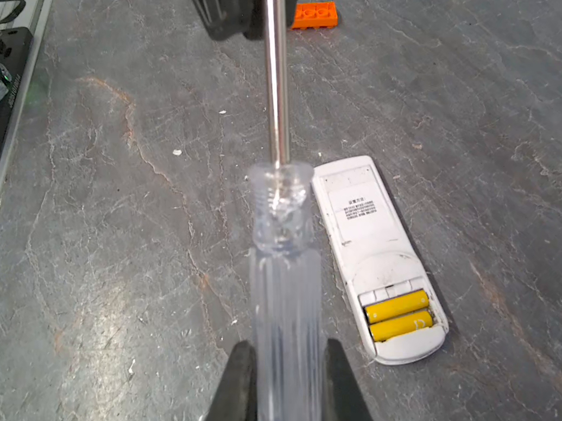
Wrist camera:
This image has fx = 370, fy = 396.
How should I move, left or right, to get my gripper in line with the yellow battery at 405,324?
right

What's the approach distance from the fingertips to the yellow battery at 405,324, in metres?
0.11

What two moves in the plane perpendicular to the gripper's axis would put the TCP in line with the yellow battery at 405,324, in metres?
0.08 to the right, 0.11 down

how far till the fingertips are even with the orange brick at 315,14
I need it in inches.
16

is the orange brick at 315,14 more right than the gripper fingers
yes

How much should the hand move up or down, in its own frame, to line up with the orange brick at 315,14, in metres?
0.04 up

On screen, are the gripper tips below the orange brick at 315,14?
yes

